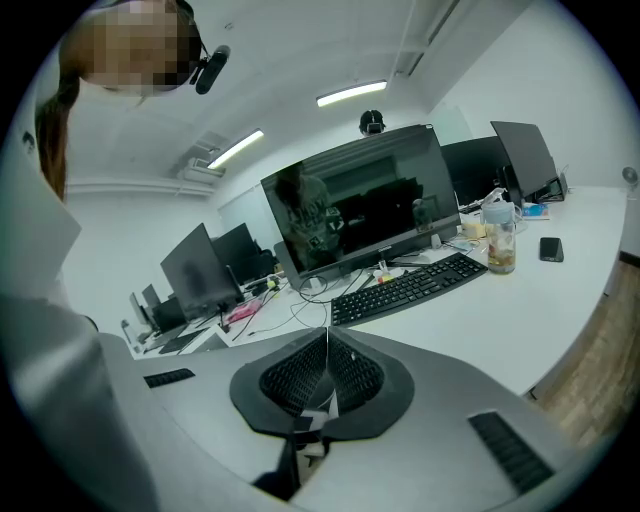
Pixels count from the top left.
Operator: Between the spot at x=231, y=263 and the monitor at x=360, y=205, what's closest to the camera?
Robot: the monitor at x=360, y=205
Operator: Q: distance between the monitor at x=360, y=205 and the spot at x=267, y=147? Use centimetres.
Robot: 333 cm
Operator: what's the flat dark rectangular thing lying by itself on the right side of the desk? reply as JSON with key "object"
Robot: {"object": "smartphone"}
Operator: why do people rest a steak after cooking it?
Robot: Resting lets the juices settle back into the meat so less runs out when you cut it.
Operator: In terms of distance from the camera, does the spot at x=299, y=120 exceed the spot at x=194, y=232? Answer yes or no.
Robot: yes
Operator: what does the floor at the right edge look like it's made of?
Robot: wood or wood-look planks
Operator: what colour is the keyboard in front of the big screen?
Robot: The keyboard is black.
